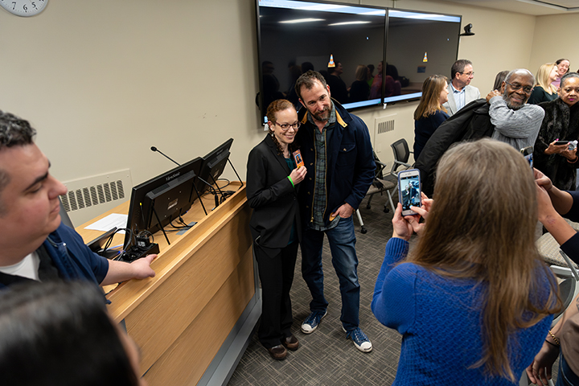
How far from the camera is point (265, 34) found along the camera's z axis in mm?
3242

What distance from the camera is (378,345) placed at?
7.15ft

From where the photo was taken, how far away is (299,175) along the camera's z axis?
187 centimetres

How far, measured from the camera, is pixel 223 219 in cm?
189

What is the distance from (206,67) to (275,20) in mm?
820

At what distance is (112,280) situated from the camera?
3.86ft

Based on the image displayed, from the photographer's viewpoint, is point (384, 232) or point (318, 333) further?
point (384, 232)

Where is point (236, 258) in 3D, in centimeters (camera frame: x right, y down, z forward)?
(-32, 40, 207)

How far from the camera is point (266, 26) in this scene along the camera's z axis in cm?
322

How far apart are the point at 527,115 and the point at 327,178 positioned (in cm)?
122

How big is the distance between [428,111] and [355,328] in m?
2.02

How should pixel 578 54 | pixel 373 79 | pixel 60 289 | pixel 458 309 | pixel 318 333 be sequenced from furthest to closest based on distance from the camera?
pixel 578 54 → pixel 373 79 → pixel 318 333 → pixel 458 309 → pixel 60 289

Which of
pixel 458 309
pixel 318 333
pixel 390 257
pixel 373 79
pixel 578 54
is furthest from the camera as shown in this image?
pixel 578 54

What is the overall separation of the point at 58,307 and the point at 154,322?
110cm

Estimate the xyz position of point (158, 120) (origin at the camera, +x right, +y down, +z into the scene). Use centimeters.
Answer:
(-111, -62, 291)

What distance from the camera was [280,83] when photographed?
347 cm

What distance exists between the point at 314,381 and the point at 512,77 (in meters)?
2.12

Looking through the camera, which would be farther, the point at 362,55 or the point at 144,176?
the point at 362,55

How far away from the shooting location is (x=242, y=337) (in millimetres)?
2199

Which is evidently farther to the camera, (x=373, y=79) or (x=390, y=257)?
(x=373, y=79)

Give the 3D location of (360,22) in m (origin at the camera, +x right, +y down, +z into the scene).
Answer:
(0.86, -2.06, 4.14)

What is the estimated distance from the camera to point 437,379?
0.86m

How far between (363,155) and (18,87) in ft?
7.41
